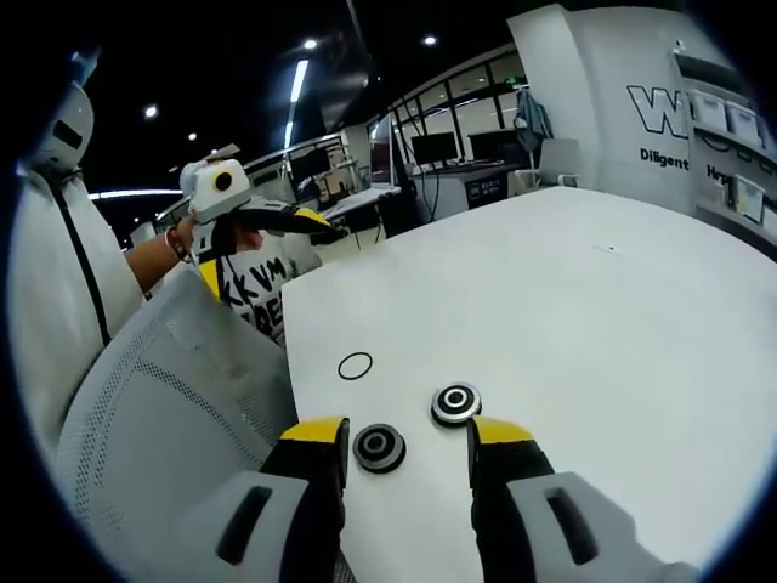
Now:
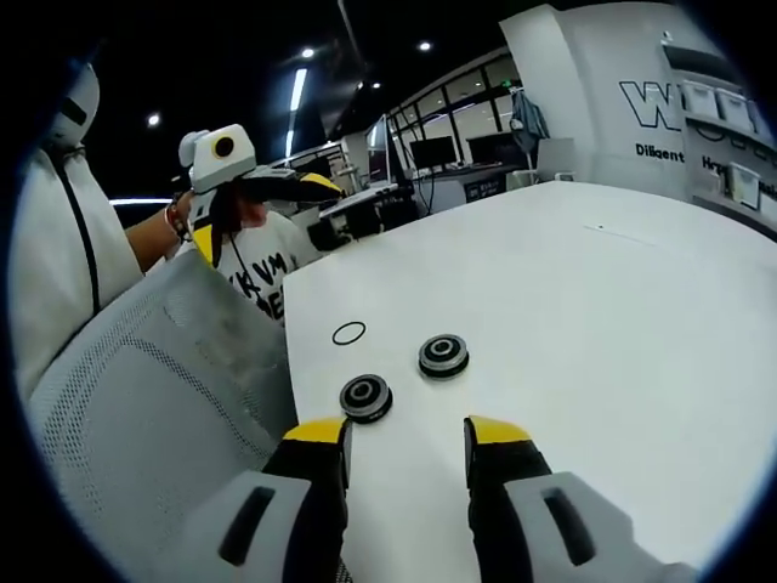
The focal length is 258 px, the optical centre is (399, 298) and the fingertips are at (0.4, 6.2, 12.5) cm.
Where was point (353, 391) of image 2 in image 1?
[367, 443]
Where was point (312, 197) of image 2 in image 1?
[306, 229]
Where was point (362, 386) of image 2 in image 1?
[375, 438]
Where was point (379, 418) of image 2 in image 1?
[392, 469]
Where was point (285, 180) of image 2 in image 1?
[280, 213]
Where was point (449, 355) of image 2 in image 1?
[462, 406]
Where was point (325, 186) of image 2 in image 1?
[318, 221]
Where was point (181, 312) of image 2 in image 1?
[185, 333]
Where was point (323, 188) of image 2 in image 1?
[316, 223]
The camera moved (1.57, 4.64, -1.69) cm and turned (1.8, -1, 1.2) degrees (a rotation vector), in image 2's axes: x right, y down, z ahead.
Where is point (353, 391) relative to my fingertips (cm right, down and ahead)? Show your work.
In image 1: (367, 443)
Lens distortion: too large to triangulate
Depth ≈ 19.6 cm
Right of the camera ≈ -3.7 cm
Down from the camera ≈ 7.5 cm
Offset = (right, down, depth) − fingertips = (-3.7, 7.5, 19.6) − (0.4, 6.2, 12.5) = (-4.1, 1.3, 7.1) cm
Would the fingertips close on that exact spot? no
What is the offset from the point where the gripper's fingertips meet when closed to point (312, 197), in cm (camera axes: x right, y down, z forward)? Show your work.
In image 1: (306, 229)
Lens distortion: too large to triangulate
Depth ≈ 23.9 cm
Right of the camera ≈ -8.9 cm
Down from the camera ≈ -10.4 cm
Offset = (right, down, depth) − fingertips = (-8.9, -10.4, 23.9) − (0.4, 6.2, 12.5) = (-9.3, -16.6, 11.4) cm
Would the fingertips close on that exact spot? no
